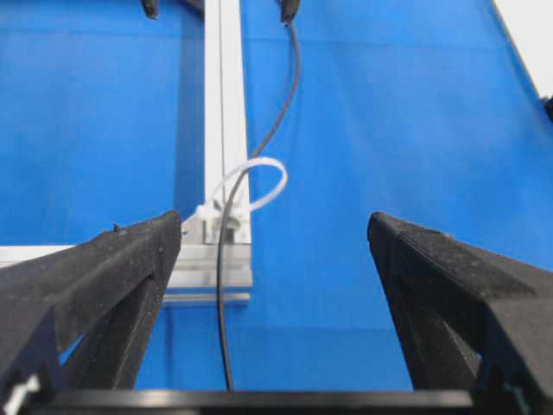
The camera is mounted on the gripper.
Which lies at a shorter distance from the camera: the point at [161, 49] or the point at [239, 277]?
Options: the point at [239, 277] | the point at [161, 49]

the point at [239, 277]

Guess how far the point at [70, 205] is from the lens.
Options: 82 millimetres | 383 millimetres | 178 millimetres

383 millimetres

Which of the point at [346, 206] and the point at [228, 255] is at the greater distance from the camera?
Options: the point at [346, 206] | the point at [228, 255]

the point at [346, 206]

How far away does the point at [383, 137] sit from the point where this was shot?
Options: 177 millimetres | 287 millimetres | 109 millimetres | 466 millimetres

466 millimetres

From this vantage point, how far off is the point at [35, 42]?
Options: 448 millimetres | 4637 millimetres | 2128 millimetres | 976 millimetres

448 millimetres

